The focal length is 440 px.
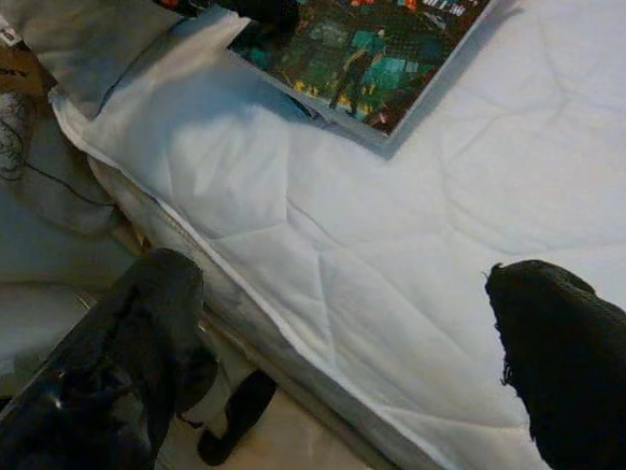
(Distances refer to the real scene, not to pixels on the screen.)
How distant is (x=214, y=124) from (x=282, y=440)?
2.191 feet

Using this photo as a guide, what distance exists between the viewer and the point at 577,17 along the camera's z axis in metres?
0.337

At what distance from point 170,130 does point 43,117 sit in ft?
0.538

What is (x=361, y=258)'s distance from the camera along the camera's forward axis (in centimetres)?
28.3

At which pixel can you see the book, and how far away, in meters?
(380,34), 0.311 meters

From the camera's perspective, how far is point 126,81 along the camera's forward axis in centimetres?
42.2

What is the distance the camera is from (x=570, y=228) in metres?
0.251

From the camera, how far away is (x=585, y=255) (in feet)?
0.795

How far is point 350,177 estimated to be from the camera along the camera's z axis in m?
0.305

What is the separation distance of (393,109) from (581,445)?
249 mm

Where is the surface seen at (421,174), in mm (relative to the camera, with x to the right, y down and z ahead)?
(72, -40, 290)

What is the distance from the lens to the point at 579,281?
3.34 inches

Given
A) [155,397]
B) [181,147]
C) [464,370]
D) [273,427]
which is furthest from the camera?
[273,427]

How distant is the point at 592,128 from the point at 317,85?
18.4cm

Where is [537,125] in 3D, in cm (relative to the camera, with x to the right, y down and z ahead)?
(15.0, -7.3, 29.1)

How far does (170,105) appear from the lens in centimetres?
39.5

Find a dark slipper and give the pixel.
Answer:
(239, 412)

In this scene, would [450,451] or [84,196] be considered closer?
[450,451]

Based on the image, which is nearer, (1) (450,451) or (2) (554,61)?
(1) (450,451)
